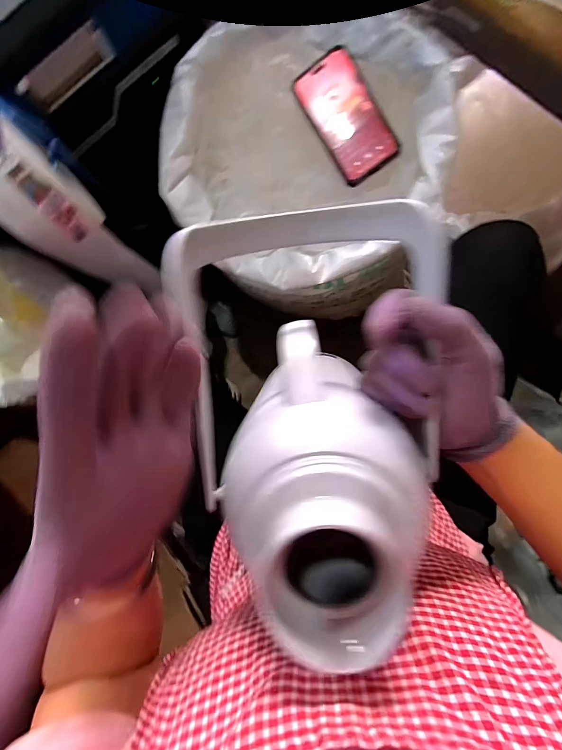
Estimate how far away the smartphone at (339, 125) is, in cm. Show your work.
Edge pixels: (315, 61), (380, 168)
Physical span across the view ~ 16.8 cm
Span in pixels = sqrt((380 - 315)**2 + (168 - 61)**2) = 125 px
Focal length ~ 340 px
Depth = focal length * physical span / span in pixels = 340 * 16.8 / 125 = 45.7 cm
